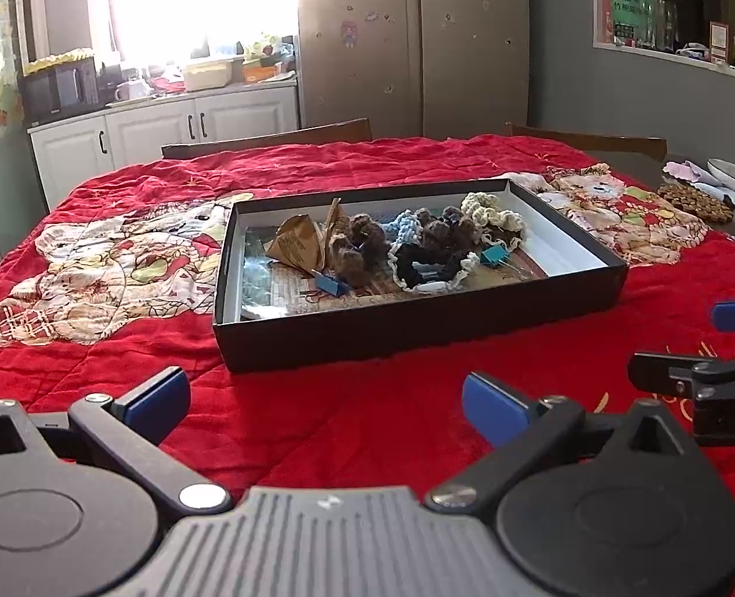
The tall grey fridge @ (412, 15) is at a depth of 130.7 centimeters.
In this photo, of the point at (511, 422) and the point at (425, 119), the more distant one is the point at (425, 119).
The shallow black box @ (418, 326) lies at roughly 28.2 centimeters from the camera.
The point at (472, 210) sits 40.7 centimeters from the camera.
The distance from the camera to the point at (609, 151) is 83.0 centimeters.
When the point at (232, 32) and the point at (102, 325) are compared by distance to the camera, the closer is the point at (102, 325).
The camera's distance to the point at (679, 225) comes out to 45.5 centimeters.
